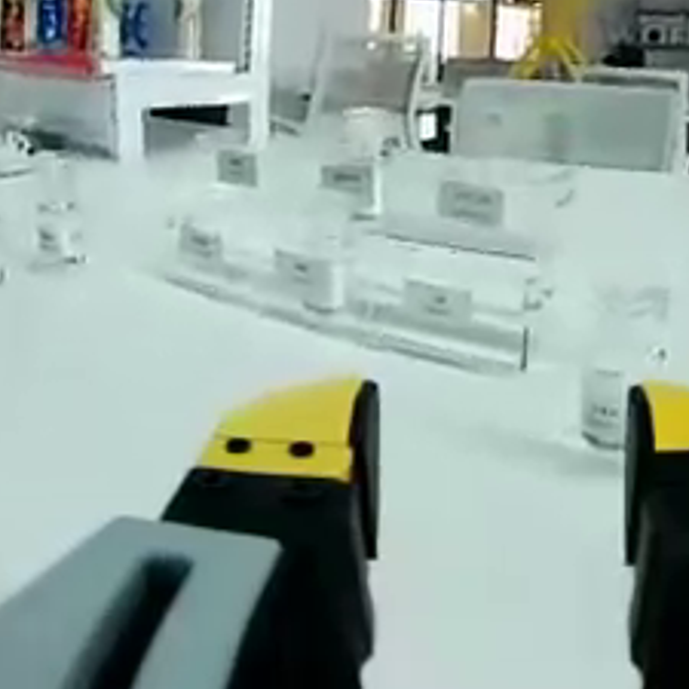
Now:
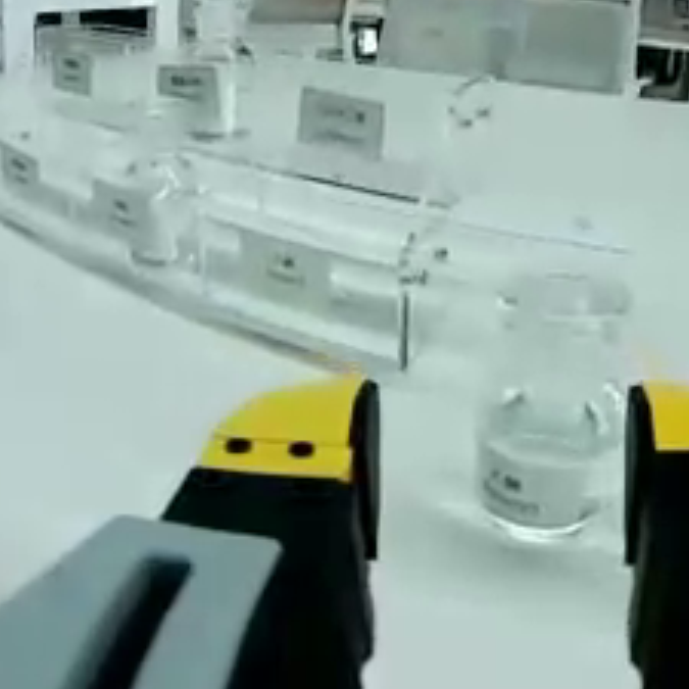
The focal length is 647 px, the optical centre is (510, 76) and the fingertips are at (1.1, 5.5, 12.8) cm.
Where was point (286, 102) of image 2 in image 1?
[424, 190]
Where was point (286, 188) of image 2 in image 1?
[432, 253]
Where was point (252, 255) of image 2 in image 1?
[412, 300]
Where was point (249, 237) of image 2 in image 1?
[409, 287]
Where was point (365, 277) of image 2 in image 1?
[498, 311]
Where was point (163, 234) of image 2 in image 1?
[335, 289]
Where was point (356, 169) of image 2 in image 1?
[486, 238]
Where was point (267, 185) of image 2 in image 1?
[418, 251]
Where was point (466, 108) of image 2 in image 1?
[560, 190]
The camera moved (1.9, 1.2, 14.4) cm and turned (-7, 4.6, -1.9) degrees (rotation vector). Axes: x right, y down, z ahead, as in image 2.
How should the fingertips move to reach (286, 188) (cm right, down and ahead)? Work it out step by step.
Same point in image 1: (432, 253)
Lens distortion: too large to triangulate
Depth ~ 30.8 cm
Right of the camera ~ -11.2 cm
Down from the camera ~ 5.6 cm
From the fingertips = (right, down, depth) - fingertips = (-11.2, 5.6, 30.8) - (1.1, 5.5, 12.8) = (-12.3, 0.1, 18.0) cm
Is that point where the fingertips would close? no
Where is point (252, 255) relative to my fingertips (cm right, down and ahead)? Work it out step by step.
Same point in image 1: (412, 300)
Lens distortion: too large to triangulate
Depth ~ 28.3 cm
Right of the camera ~ -12.3 cm
Down from the camera ~ 8.5 cm
From the fingertips = (right, down, depth) - fingertips = (-12.3, 8.5, 28.3) - (1.1, 5.5, 12.8) = (-13.4, 3.0, 15.5) cm
Is that point where the fingertips would close? no
